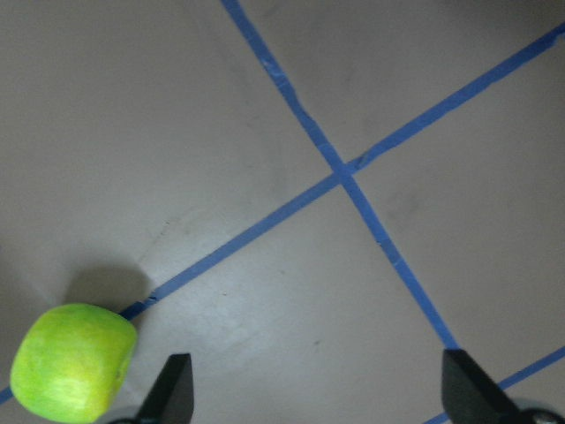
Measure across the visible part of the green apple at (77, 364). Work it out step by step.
Physical size ~ 7.3 cm
Edge pixels: (25, 338), (120, 386)
Apparent size = sqrt((120 - 25)**2 + (386 - 338)**2) = 106 px
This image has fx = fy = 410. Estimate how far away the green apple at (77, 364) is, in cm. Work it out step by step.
Distance from the camera = focal length * physical size / apparent size = 410 * 7.3 / 106 = 28.2 cm
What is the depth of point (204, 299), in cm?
32.7
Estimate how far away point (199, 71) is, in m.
0.280
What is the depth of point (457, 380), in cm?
13.1
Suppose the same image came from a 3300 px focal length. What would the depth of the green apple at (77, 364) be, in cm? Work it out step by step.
Distance from the camera = focal length * physical size / apparent size = 3300 * 7.3 / 106 = 227.3 cm
